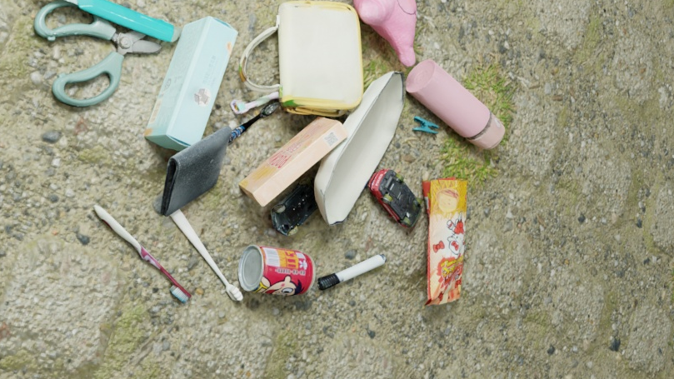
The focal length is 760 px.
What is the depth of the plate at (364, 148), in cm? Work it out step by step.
Edges: (401, 73), (320, 213)
True size across the line of sight ≈ 24.3 cm
Size in pixels = √((401 - 320)² + (213 - 73)²) = 162 px
Distance from the camera = focal length × true size / size in pixels = 760 × 24.3 / 162 = 114.0 cm
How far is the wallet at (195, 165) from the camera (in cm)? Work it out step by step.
Edges: (230, 127), (161, 214)
True size across the line of sight ≈ 14.5 cm
Size in pixels = √((230 - 161)² + (214 - 127)²) = 111 px
Distance from the camera = focal length × true size / size in pixels = 760 × 14.5 / 111 = 99.3 cm
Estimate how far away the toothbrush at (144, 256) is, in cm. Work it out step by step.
Edges: (94, 205), (187, 301)
True size across the line of sight ≈ 17.6 cm
Size in pixels = √((187 - 94)² + (301 - 205)²) = 134 px
Distance from the camera = focal length × true size / size in pixels = 760 × 17.6 / 134 = 99.8 cm
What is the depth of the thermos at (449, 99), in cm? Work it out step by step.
Edges: (411, 69), (500, 142)
True size across the line of sight ≈ 19.4 cm
Size in pixels = √((500 - 411)² + (142 - 69)²) = 115 px
Distance from the camera = focal length × true size / size in pixels = 760 × 19.4 / 115 = 128.2 cm
